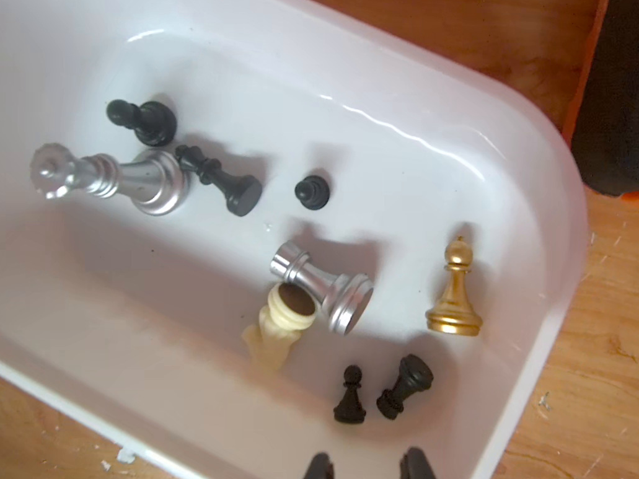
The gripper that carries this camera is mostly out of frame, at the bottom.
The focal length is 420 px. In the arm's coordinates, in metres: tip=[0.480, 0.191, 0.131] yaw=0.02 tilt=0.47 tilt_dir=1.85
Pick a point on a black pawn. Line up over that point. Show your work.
Black pawn: at (413, 381)
Going straight down, the gripper lands at: (401, 345)
Offset right in the picture ≈ 0.007 m
Offset up in the picture ≈ -0.013 m
Picture right, in the arm's axes = (cos(yaw), sin(yaw)) = (cos(0.02), sin(0.02)) = (1.000, 0.020)
Picture up, in the arm's axes = (-sin(yaw), cos(yaw)) = (-0.020, 1.000)
Move = offset right × picture right + offset up × picture up = 0.007 × (1.000, 0.020) + (-0.013) × (-0.020, 1.000) = (0.007, -0.013) m
Goal = tip + move = (0.480, 0.191) + (0.007, -0.013) = (0.487, 0.178) m
Length of the move = √(0.007² + (-0.013)²) = 0.015 m
Lined up before the move (within 0.02 m)? 0.015 < 0.02, so yes
